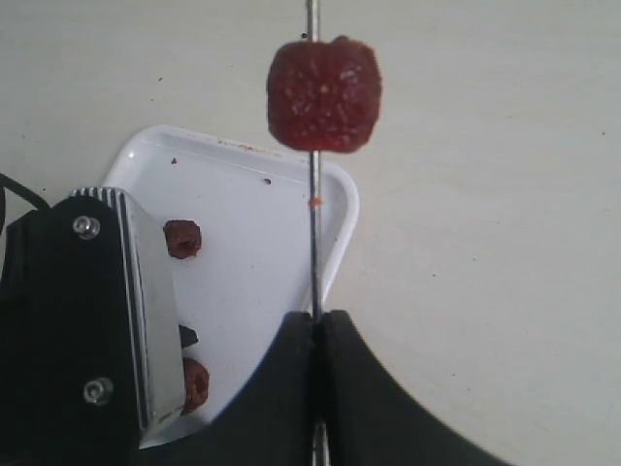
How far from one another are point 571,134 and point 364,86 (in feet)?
0.600

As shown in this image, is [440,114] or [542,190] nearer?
[542,190]

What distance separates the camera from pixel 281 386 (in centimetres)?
8.2

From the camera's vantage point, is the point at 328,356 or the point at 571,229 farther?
the point at 571,229

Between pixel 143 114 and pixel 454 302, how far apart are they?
26.9 cm

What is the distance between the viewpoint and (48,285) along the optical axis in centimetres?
13.6

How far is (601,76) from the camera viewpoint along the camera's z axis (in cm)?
24.2

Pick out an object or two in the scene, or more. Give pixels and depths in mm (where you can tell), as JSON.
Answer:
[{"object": "metal skewer", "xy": [312, 234]}, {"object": "tray", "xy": [253, 244], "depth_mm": 283}]

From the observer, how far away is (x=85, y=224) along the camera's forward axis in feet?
0.451

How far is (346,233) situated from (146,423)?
0.150 m

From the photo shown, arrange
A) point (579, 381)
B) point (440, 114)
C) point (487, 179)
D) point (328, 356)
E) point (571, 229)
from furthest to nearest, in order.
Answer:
point (440, 114) > point (487, 179) > point (571, 229) > point (579, 381) > point (328, 356)

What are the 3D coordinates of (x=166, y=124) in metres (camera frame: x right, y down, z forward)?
(-0.105, -0.066, 0.354)

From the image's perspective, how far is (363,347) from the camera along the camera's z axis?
96mm

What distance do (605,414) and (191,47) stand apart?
351 millimetres

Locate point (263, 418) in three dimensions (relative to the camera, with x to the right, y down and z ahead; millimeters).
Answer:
(-7, 31, 73)

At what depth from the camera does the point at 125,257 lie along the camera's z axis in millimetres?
137

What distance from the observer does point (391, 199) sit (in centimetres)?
26.0

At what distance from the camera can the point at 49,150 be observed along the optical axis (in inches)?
15.65
